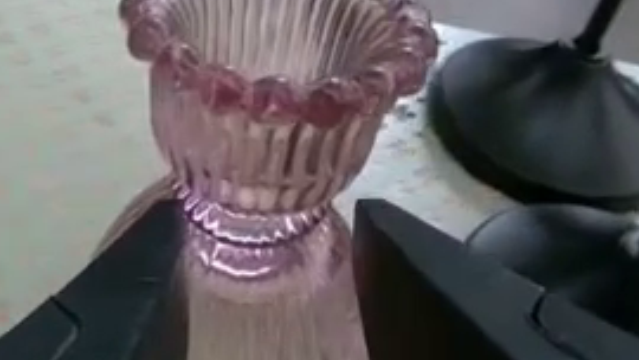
From the lens, point <306, 242> is about 108 mm away.
Measured from the camera, the farther of point <325, 13> and point <510, 320> is point <325, 13>.
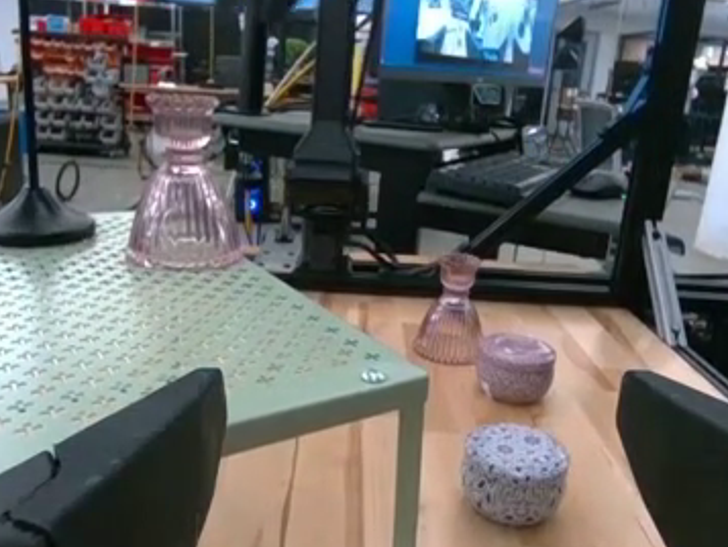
From the lens, point <457, 50> is about 1124 mm away.
Measured from the camera, the farther of point <288, 425> and point <716, 247> is point <716, 247>.
